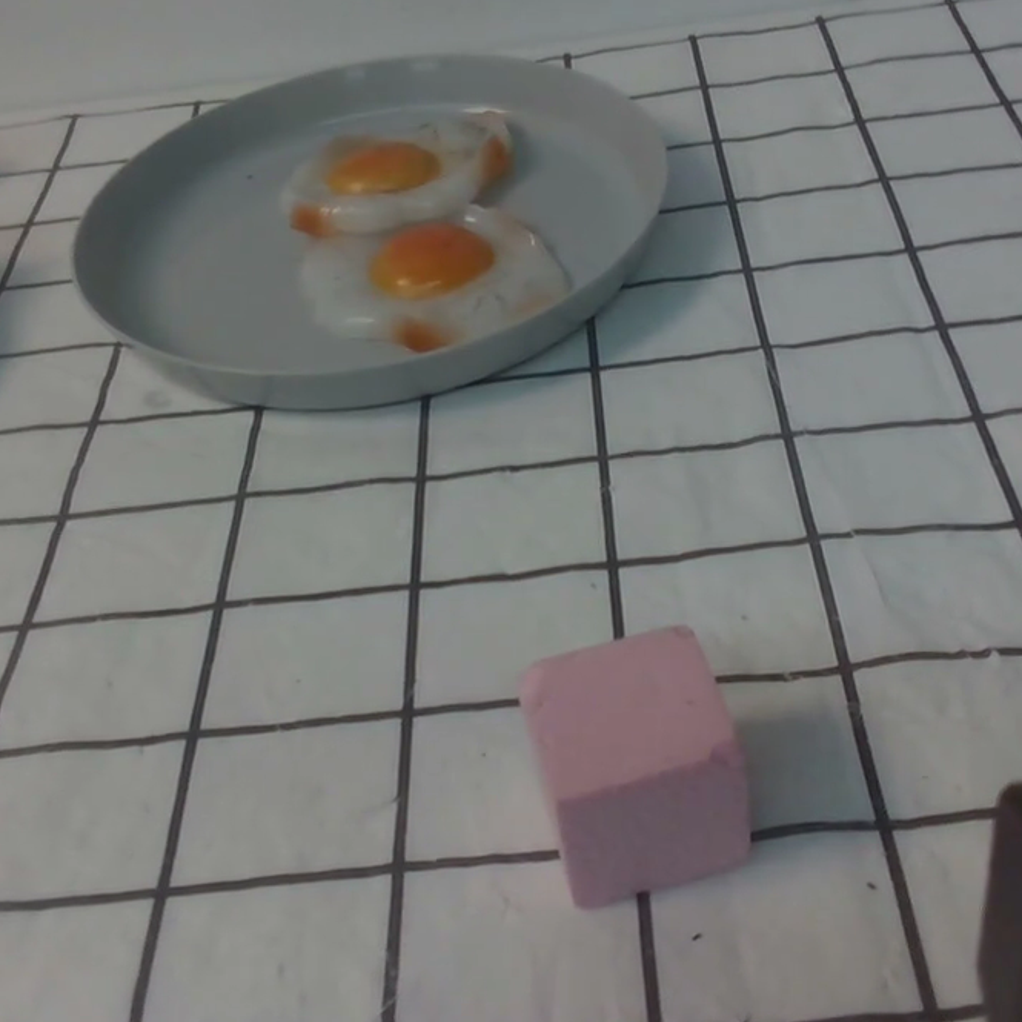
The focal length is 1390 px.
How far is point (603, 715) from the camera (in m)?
0.253
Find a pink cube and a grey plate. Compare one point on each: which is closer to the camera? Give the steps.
Pink cube: pixel (629, 726), depth ≈ 25.0 cm
Grey plate: pixel (185, 245), depth ≈ 46.9 cm
Depths: 25.0 < 46.9
Answer: pink cube
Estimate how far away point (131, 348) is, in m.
0.430
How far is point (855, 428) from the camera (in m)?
0.361
